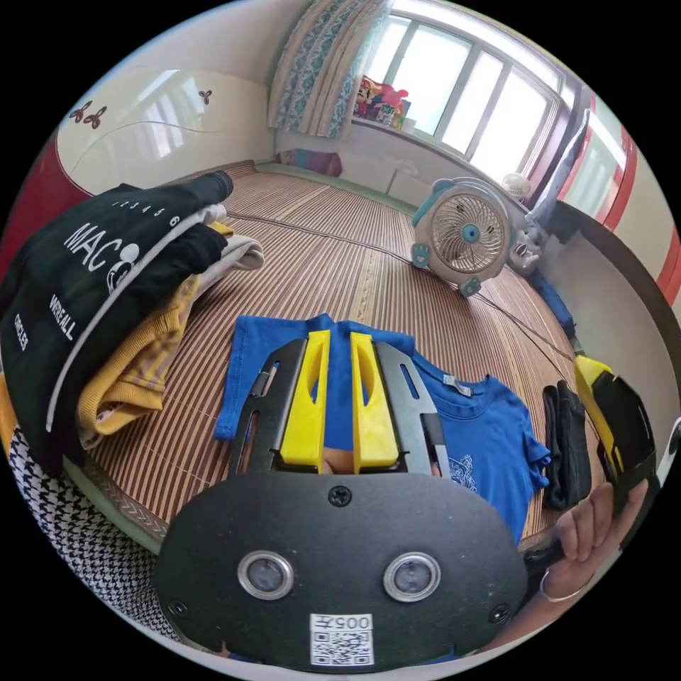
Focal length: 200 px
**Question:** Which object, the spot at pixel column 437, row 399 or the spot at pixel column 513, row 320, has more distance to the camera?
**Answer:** That would be the spot at pixel column 513, row 320.

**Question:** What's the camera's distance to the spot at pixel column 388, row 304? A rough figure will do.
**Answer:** 0.43 m.

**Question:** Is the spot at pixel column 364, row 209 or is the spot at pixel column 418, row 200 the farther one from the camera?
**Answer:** The spot at pixel column 418, row 200 lies farther out.

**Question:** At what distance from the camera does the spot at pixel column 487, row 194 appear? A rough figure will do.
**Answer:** Its depth is about 0.40 m.

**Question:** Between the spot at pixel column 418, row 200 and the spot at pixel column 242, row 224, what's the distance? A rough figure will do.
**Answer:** The distance is about 1.39 m.

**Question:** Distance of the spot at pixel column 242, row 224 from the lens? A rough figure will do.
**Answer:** Roughly 0.51 m from the viewpoint.

